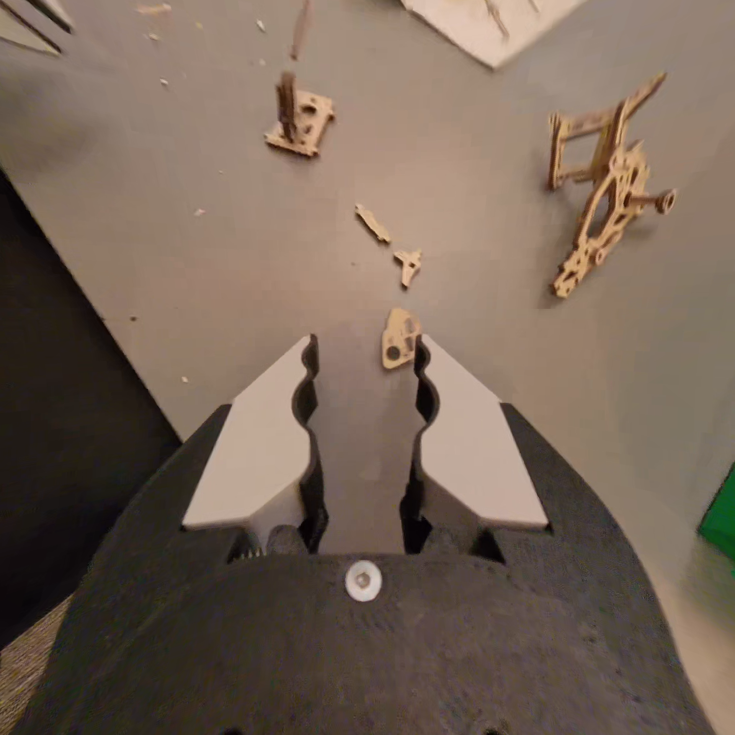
Between the spot at (608,6) and the spot at (353,427), the more distant from the lens is the spot at (608,6).
The spot at (502,187) and the spot at (627,51) differ in depth, and the closer of them is the spot at (502,187).
Going straight from the spot at (502,187) to the spot at (608,6) covers 0.203 m.
Measured from the camera, the closer of the spot at (232,367) and the spot at (113,83) is the spot at (232,367).
A straight line from the spot at (276,238) to the spot at (627,51) would be 0.303 m long.
The spot at (276,238) lies at roughly 0.188 m from the camera.
